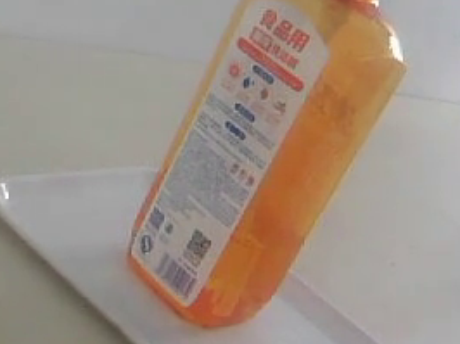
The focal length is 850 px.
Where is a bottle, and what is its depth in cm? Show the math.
Location: (303, 71)
Opposite edges: (204, 75), (350, 161)
Apparent size = √((350 - 204)² + (161 - 75)²) = 169 px
Real size ≈ 8.4 cm
Distance from the camera = focal length × real size / apparent size = 850 × 8.4 / 169 = 42.2 cm
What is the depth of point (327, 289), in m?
0.63
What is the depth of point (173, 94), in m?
0.85
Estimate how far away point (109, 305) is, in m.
0.49
